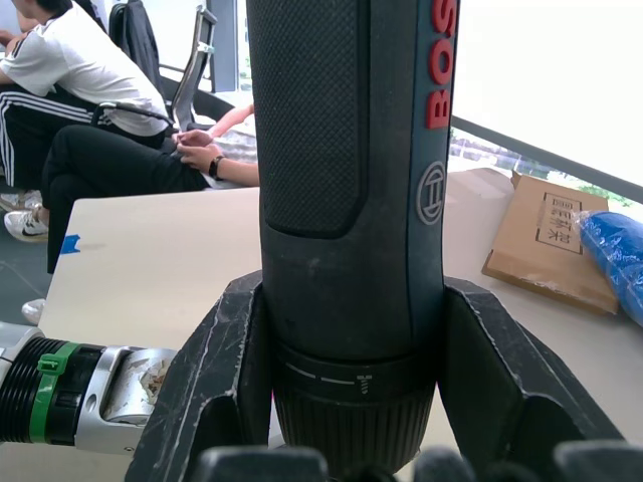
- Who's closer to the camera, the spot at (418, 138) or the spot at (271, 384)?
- the spot at (418, 138)
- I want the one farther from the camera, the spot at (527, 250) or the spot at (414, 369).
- the spot at (527, 250)
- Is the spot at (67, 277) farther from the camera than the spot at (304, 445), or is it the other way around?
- the spot at (67, 277)
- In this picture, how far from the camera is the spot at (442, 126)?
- around 6.5 cm
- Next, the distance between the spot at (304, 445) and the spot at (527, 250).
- around 53.6 cm
